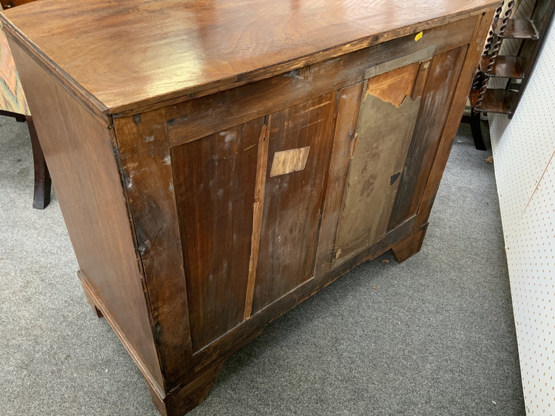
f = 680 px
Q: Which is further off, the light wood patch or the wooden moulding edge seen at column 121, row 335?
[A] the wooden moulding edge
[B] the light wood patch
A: A
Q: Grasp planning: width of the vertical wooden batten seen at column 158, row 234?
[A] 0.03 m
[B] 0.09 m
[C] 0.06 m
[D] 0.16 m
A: B
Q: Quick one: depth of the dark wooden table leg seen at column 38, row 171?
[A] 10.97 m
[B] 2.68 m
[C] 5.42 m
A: B
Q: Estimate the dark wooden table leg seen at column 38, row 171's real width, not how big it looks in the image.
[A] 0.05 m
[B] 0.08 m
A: A
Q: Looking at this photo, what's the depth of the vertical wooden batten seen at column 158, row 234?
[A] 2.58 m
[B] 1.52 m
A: B
